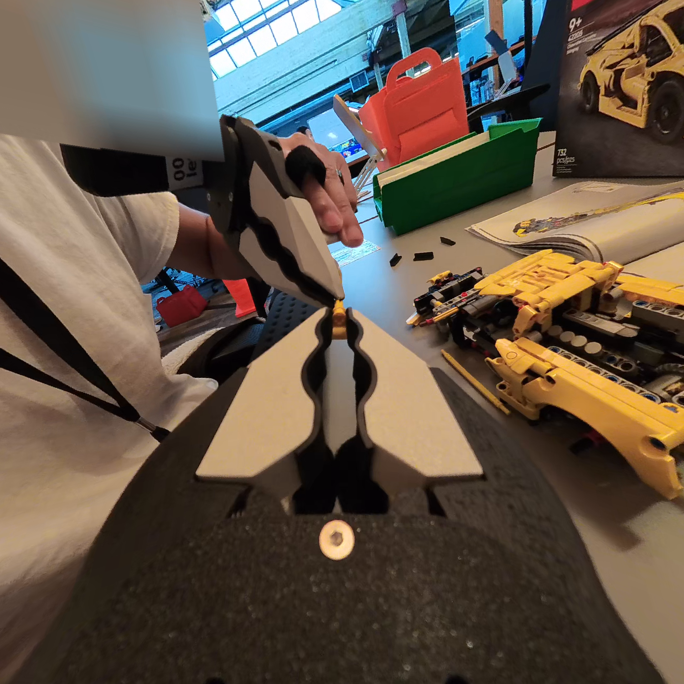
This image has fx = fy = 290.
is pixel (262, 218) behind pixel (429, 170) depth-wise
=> No
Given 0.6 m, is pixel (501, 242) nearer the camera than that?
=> Yes
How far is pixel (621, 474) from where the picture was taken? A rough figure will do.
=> 0.15 m
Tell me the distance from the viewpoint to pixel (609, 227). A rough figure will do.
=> 0.27 m
